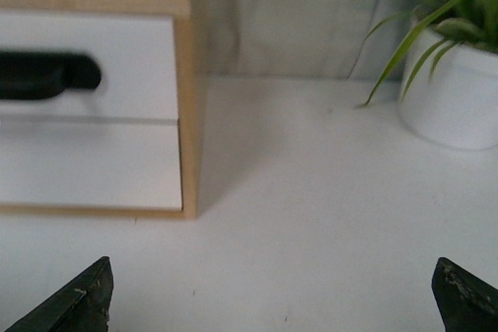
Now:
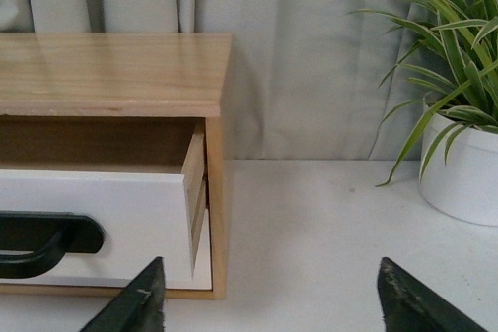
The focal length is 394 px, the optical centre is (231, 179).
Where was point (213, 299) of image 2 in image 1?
[183, 219]
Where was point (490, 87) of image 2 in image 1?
[485, 0]
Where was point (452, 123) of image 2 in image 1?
[440, 40]
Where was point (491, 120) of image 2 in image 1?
[482, 37]
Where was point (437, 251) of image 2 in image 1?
[410, 174]
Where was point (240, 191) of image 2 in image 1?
[213, 109]
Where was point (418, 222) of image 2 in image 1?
[394, 144]
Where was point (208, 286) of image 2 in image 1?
[178, 205]
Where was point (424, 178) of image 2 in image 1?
[405, 100]
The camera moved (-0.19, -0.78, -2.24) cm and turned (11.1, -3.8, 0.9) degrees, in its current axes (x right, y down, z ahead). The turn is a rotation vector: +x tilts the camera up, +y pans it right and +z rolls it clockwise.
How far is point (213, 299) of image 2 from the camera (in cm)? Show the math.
Match in image 1: (183, 219)
Lens distortion: small
Without the rotation = (183, 219) rotated by (-11.1, 3.8, -0.9) degrees = (209, 299)
Disparity in x = 209 - 213 = -4 px, too small to triangulate
Estimated depth ≈ 39.2 cm
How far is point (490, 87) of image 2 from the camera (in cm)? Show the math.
Match in image 1: (485, 0)
Lens distortion: small
Without the rotation = (485, 0) rotated by (-11.1, 3.8, -0.9) degrees = (502, 76)
Disparity in x = 502 - 490 = 12 px
Pixels from centre = 502 - 231 = 271 px
Depth = (focal length * move right - pixels from centre * move ahead) / disparity = (394 * (-0.19) - 271 * (-2.24)) / 12 = (-74.86 - (-607.04)) / 12 = 532.18 / 12 = 44.3 cm
